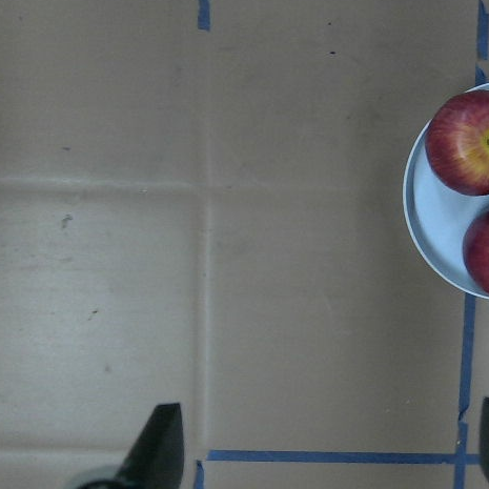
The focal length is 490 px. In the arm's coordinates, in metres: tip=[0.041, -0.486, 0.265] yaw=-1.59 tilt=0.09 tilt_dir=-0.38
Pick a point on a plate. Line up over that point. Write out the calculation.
Plate: at (439, 212)
Spot straight below the gripper: (299, 299)
Offset right in the picture ≈ 0.120 m
Offset up in the picture ≈ 0.071 m
Picture right, in the arm's axes = (cos(yaw), sin(yaw)) = (cos(-1.59), sin(-1.59)) = (-0.019, -1.000)
Picture up, in the arm's axes = (-sin(yaw), cos(yaw)) = (1.000, -0.019)
Move = offset right × picture right + offset up × picture up = 0.120 × (-0.019, -1.000) + 0.071 × (1.000, -0.019) = (0.069, -0.121) m
Goal = tip + move = (0.041, -0.486) + (0.069, -0.121) = (0.110, -0.607) m
Distance to move = √(0.069² + (-0.121)²) = 0.139 m
Lined up already (within 0.02 m)? 0.139 ≥ 0.02, so no
